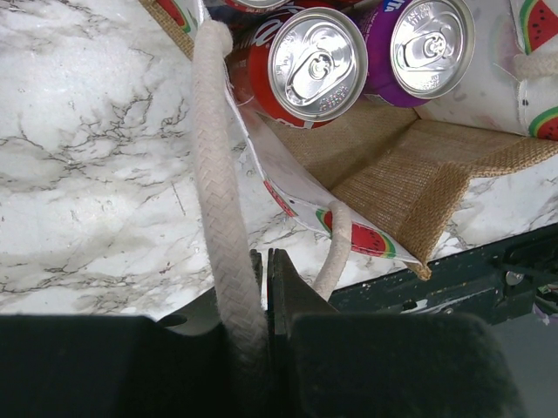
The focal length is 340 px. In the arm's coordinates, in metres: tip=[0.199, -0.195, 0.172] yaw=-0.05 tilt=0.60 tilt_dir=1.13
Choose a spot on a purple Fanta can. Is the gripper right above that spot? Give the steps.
Purple Fanta can: at (419, 39)
Going straight down, the gripper lands at: (225, 178)
Offset right in the picture ≈ 0.094 m
Offset up in the picture ≈ 0.096 m
Picture right, in the arm's axes = (cos(yaw), sin(yaw)) = (cos(-0.05), sin(-0.05)) = (0.999, -0.050)
Picture up, in the arm's axes = (-sin(yaw), cos(yaw)) = (0.050, 0.999)
Move = offset right × picture right + offset up × picture up = 0.094 × (0.999, -0.050) + 0.096 × (0.050, 0.999) = (0.099, 0.091) m
Goal = tip + move = (0.199, -0.195) + (0.099, 0.091) = (0.298, -0.104) m
Length of the move = √(0.099² + 0.091²) = 0.134 m
Lined up (within 0.02 m)? 0.134 ≥ 0.02, so no
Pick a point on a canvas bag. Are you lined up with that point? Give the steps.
Canvas bag: at (402, 169)
Going straight down, the gripper lands at: (225, 178)
Offset right in the picture ≈ 0.110 m
Offset up in the picture ≈ 0.020 m
Picture right, in the arm's axes = (cos(yaw), sin(yaw)) = (cos(-0.05), sin(-0.05)) = (0.999, -0.050)
Picture up, in the arm's axes = (-sin(yaw), cos(yaw)) = (0.050, 0.999)
Move = offset right × picture right + offset up × picture up = 0.110 × (0.999, -0.050) + 0.020 × (0.050, 0.999) = (0.111, 0.014) m
Goal = tip + move = (0.199, -0.195) + (0.111, 0.014) = (0.310, -0.181) m
Length of the move = √(0.111² + 0.014²) = 0.112 m
Lined up (within 0.02 m)? 0.112 ≥ 0.02, so no
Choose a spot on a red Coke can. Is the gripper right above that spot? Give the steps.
Red Coke can: at (297, 69)
Going straight down, the gripper lands at: (225, 178)
Offset right in the picture ≈ 0.027 m
Offset up in the picture ≈ 0.079 m
Picture right, in the arm's axes = (cos(yaw), sin(yaw)) = (cos(-0.05), sin(-0.05)) = (0.999, -0.050)
Picture up, in the arm's axes = (-sin(yaw), cos(yaw)) = (0.050, 0.999)
Move = offset right × picture right + offset up × picture up = 0.027 × (0.999, -0.050) + 0.079 × (0.050, 0.999) = (0.031, 0.078) m
Goal = tip + move = (0.199, -0.195) + (0.031, 0.078) = (0.230, -0.117) m
Length of the move = √(0.031² + 0.078²) = 0.084 m
Lined up (within 0.02 m)? 0.084 ≥ 0.02, so no
